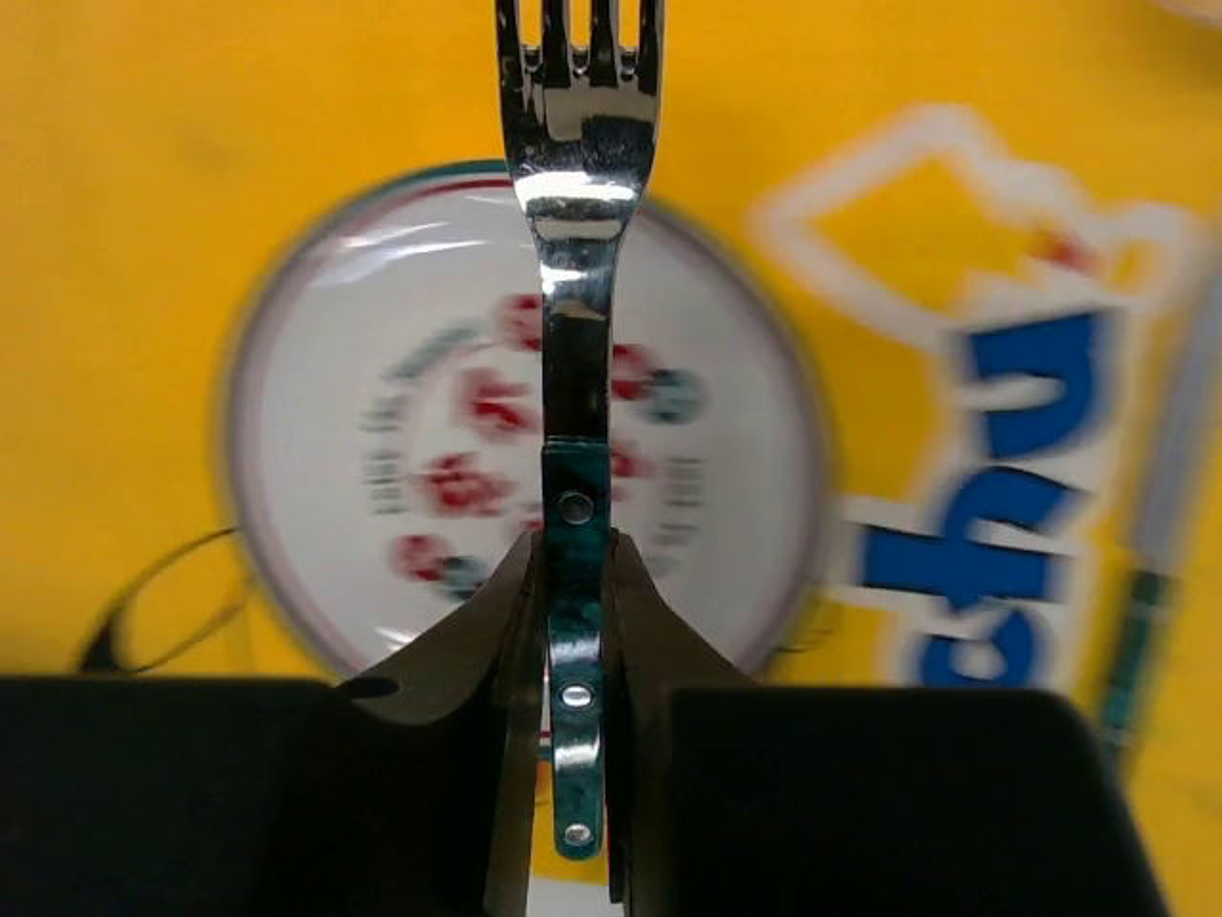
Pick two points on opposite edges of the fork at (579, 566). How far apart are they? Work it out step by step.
Actual size ≈ 15.1 cm
Edge pixels: (579, 46), (579, 858)
Size in the image = 858 - 46 = 812 px
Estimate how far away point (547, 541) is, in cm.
13.2
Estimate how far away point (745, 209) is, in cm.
22.0
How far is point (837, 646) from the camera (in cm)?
25.8
